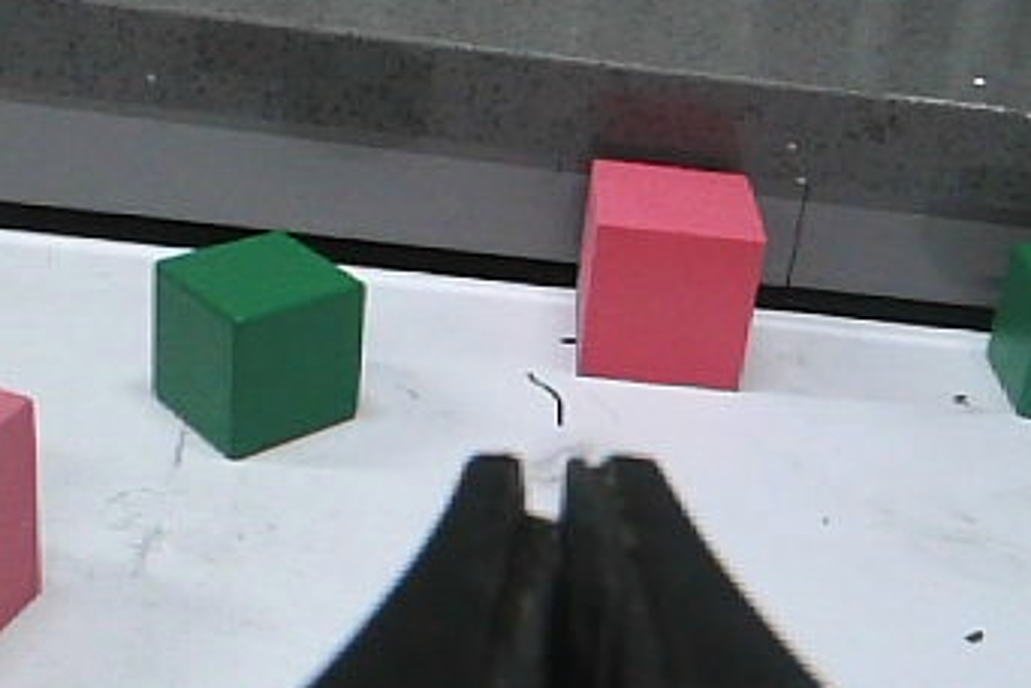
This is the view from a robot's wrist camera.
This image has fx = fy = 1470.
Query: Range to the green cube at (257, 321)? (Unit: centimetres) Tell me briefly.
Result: 44.3 cm.
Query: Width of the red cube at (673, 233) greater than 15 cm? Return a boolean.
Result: False
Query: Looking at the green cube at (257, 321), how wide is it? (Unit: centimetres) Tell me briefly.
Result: roughly 6.4 cm
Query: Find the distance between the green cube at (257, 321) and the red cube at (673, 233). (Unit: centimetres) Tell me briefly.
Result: roughly 14.5 cm
